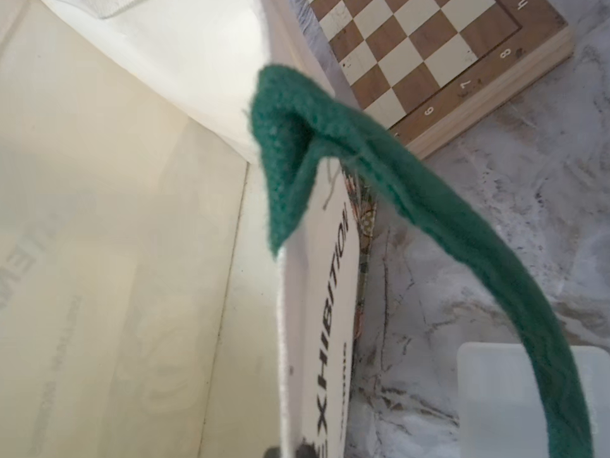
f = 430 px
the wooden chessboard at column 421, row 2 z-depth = 11.7 inches.
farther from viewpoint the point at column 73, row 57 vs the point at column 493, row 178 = The point at column 493, row 178.
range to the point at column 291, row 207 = 3.4 inches.
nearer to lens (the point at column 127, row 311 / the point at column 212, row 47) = The point at column 212, row 47.
